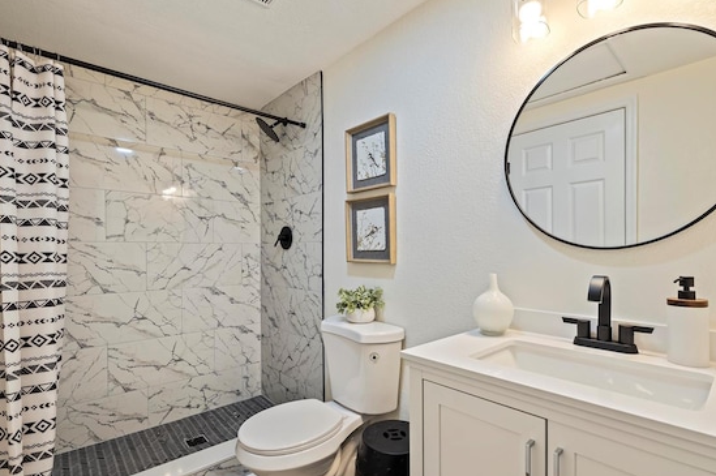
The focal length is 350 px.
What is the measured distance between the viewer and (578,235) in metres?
1.11

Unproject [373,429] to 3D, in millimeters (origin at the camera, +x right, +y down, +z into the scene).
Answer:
(66, 797, 1417)

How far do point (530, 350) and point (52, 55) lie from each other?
2.33 metres

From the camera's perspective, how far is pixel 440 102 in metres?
1.53

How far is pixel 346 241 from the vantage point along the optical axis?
1.98 m

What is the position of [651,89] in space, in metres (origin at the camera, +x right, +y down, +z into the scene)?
(0.85, -0.43, 1.00)

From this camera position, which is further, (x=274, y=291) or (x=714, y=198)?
(x=274, y=291)

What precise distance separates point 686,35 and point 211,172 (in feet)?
8.37

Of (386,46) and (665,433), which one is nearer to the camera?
(665,433)

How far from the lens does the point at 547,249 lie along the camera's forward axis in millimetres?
1189

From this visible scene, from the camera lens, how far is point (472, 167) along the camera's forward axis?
141cm

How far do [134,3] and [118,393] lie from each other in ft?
7.00

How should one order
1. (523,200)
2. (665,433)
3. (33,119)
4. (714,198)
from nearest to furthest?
(665,433), (714,198), (523,200), (33,119)

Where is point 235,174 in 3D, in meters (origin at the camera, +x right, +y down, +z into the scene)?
(-0.93, -0.48, 2.69)

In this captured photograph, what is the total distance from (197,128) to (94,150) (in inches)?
25.1

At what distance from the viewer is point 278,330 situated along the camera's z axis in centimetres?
255

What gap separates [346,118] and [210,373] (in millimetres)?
1990

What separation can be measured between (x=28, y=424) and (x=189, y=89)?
2.06 meters

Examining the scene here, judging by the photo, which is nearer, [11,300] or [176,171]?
[11,300]

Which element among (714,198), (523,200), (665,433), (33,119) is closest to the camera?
(665,433)

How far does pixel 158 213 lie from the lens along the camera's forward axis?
7.74ft

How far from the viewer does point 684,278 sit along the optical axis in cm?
87

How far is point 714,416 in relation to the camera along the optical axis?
1.98 feet
